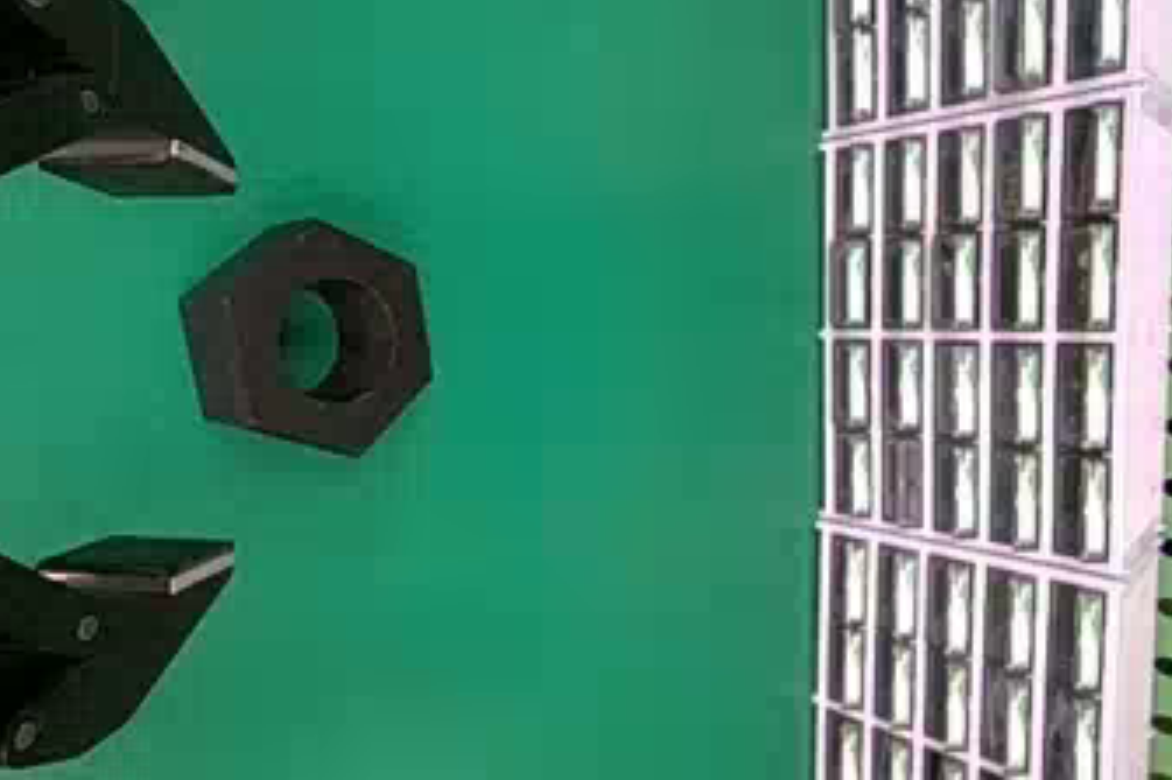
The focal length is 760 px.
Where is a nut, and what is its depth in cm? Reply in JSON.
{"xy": [236, 348], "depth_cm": 27.4}
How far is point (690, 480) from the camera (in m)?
0.545
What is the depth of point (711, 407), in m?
0.560
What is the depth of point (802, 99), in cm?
62.7
